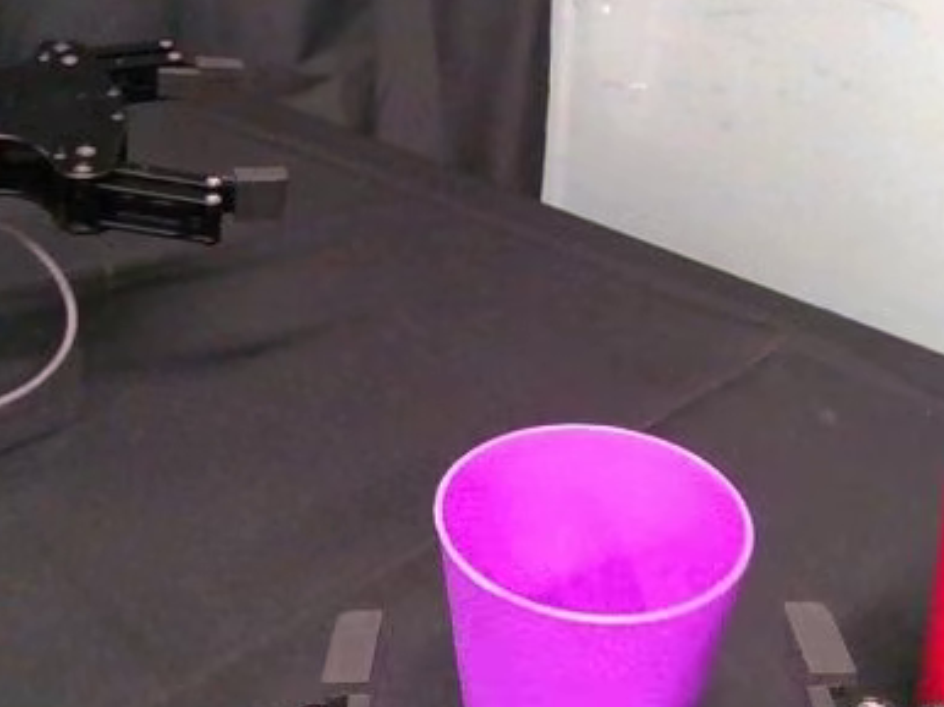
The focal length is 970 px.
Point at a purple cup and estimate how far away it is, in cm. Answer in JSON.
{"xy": [595, 546], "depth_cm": 22.9}
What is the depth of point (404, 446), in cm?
35.6
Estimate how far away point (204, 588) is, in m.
0.285
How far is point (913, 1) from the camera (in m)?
0.680
